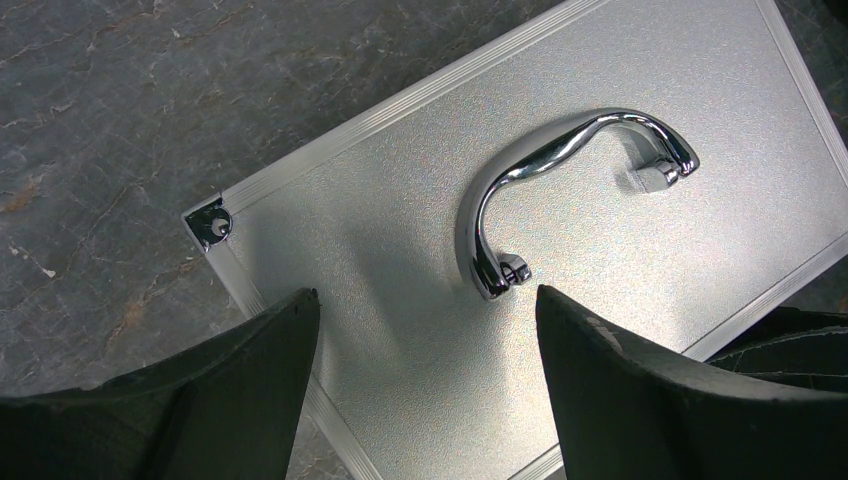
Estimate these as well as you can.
what's the forward distance to the chrome handle near (x=502, y=272) from the fingertips along the gripper's pointing direction
Give it in meters. No need to be exact. Looks like 0.01 m.
distance left right from fingers to the chrome handle near (x=502, y=272)? Give it in meters. No need to be exact. 0.03 m to the right to line up with the chrome handle near (x=502, y=272).
